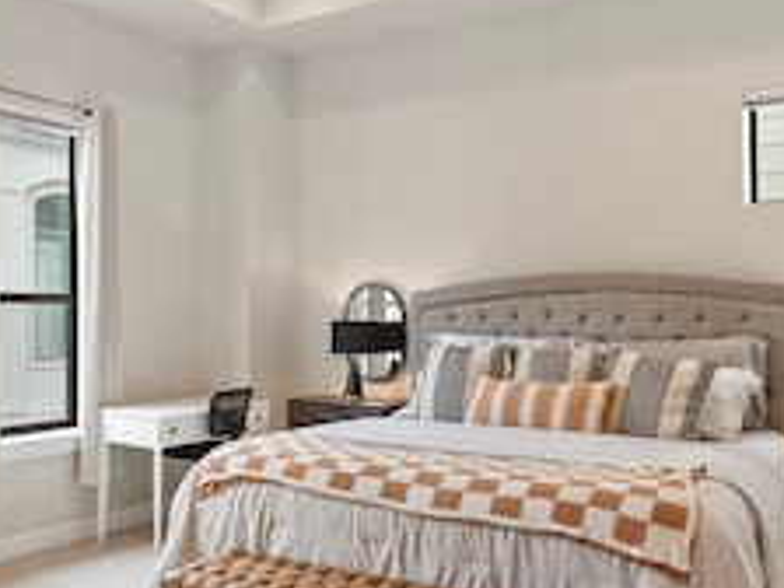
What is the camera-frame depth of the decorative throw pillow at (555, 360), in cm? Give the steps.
Edge pixels: (515, 358), (590, 361)
Physical size across the view ~ 34.3 cm
Apparent size = sqrt((590 - 515)**2 + (361 - 358)**2) = 75 px
Focal length ~ 920 px
Depth = focal length * physical size / apparent size = 920 * 34.3 / 75 = 420.7 cm
